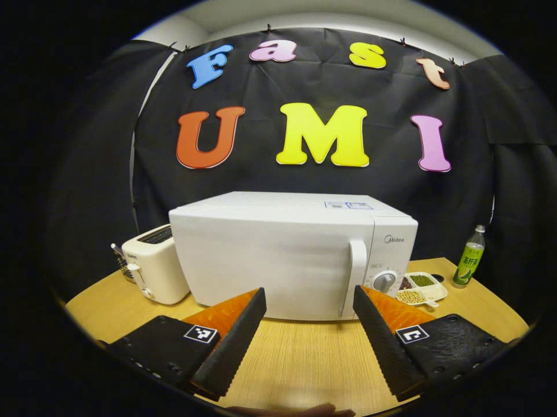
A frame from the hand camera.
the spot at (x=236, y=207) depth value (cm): 30.8
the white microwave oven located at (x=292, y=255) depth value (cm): 24.8
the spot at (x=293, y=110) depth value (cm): 61.5
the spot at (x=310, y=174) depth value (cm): 64.0
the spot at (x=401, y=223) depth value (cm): 21.4
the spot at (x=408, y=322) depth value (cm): 6.7
